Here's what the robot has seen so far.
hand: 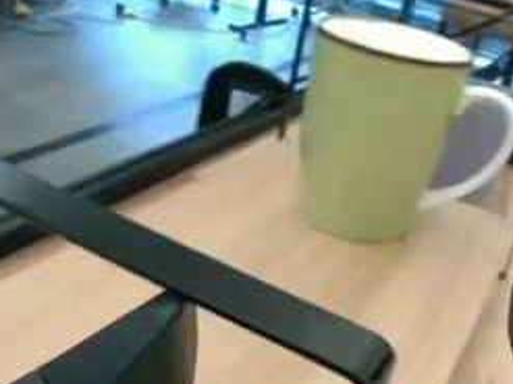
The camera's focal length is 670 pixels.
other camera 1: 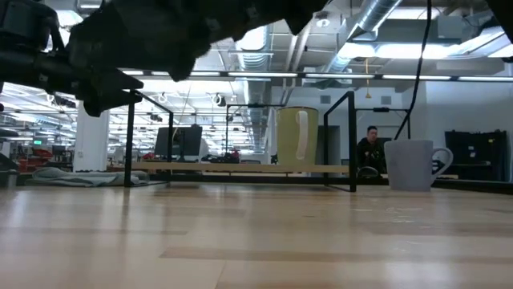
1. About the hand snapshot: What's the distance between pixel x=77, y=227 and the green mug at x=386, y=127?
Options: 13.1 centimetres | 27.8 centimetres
27.8 centimetres
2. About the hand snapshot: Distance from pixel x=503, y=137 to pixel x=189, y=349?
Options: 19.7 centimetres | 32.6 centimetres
32.6 centimetres
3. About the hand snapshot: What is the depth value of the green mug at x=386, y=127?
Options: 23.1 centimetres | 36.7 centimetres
36.7 centimetres
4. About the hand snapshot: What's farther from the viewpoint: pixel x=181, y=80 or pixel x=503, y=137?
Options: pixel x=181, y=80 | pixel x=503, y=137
pixel x=181, y=80
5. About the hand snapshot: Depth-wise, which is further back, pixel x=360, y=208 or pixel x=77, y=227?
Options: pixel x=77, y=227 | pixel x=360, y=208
pixel x=360, y=208
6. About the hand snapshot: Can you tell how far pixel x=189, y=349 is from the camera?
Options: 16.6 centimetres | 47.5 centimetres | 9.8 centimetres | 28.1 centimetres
9.8 centimetres
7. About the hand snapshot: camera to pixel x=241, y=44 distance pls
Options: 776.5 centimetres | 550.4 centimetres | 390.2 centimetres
390.2 centimetres
